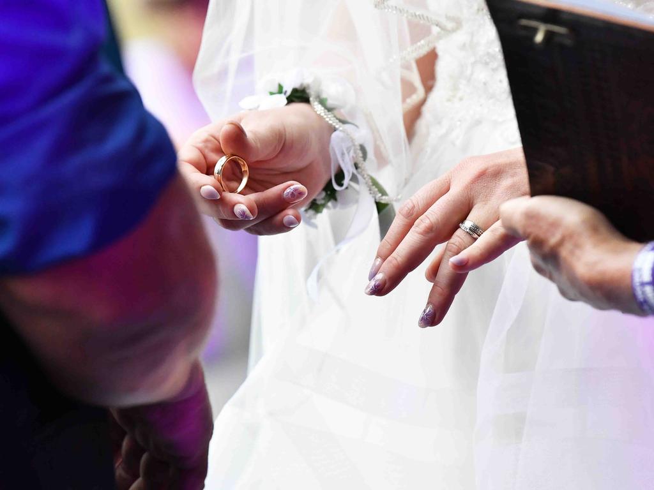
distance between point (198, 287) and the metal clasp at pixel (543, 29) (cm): 35.5
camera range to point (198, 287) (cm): 82.9
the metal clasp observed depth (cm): 86.3
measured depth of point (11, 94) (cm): 76.2
